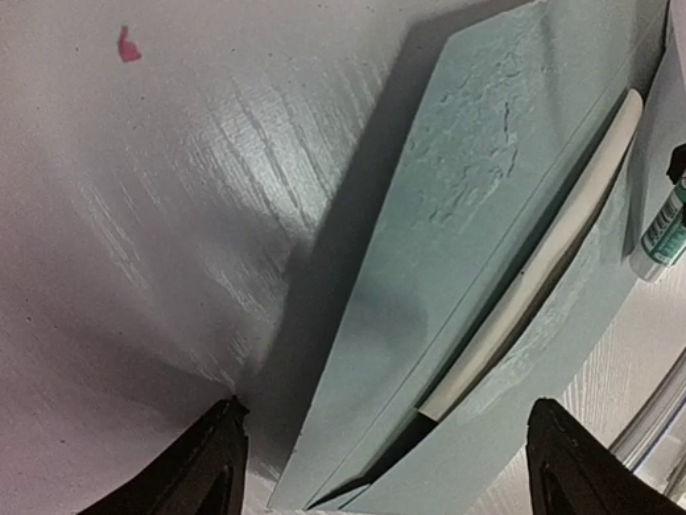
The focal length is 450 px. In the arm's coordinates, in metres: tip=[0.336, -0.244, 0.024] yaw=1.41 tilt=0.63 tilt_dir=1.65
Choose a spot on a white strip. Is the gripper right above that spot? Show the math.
White strip: pixel (589, 192)
Spot straight below the gripper: (350, 387)
Error right in the picture: about 0.088 m
Error up in the picture: about 0.038 m
Picture right, in the arm's axes = (cos(yaw), sin(yaw)) = (cos(1.41), sin(1.41)) = (0.160, 0.987)
Picture up, in the arm's axes = (-sin(yaw), cos(yaw)) = (-0.987, 0.160)
Move = error right * picture right + error up * picture up = 0.088 * (0.160, 0.987) + 0.038 * (-0.987, 0.160) = (-0.023, 0.093) m
Goal = tip + move = (0.336, -0.244) + (-0.023, 0.093) = (0.313, -0.151) m
Distance to move = sqrt((-0.023)^2 + 0.093^2) = 0.096 m
Lined up (within 0.02 m)? 0.096 >= 0.02, so no
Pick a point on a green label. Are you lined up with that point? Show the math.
Green label: pixel (668, 238)
Spot straight below the gripper: (350, 387)
Error right in the picture: about 0.129 m
Error up in the picture: about 0.016 m
Picture right, in the arm's axes = (cos(yaw), sin(yaw)) = (cos(1.41), sin(1.41)) = (0.160, 0.987)
Picture up, in the arm's axes = (-sin(yaw), cos(yaw)) = (-0.987, 0.160)
Move = error right * picture right + error up * picture up = 0.129 * (0.160, 0.987) + 0.016 * (-0.987, 0.160) = (0.005, 0.130) m
Goal = tip + move = (0.336, -0.244) + (0.005, 0.130) = (0.341, -0.114) m
Distance to move = sqrt(0.005^2 + 0.130^2) = 0.130 m
Lined up (within 0.02 m)? 0.130 >= 0.02, so no
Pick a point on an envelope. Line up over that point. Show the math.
Envelope: pixel (527, 89)
Spot straight below the gripper: (350, 387)
Error right in the picture: about 0.057 m
Error up in the picture: about 0.071 m
Picture right, in the arm's axes = (cos(yaw), sin(yaw)) = (cos(1.41), sin(1.41)) = (0.160, 0.987)
Picture up, in the arm's axes = (-sin(yaw), cos(yaw)) = (-0.987, 0.160)
Move = error right * picture right + error up * picture up = 0.057 * (0.160, 0.987) + 0.071 * (-0.987, 0.160) = (-0.061, 0.068) m
Goal = tip + move = (0.336, -0.244) + (-0.061, 0.068) = (0.275, -0.176) m
Distance to move = sqrt((-0.061)^2 + 0.068^2) = 0.091 m
Lined up before the move (within 0.02 m)? 0.091 >= 0.02, so no
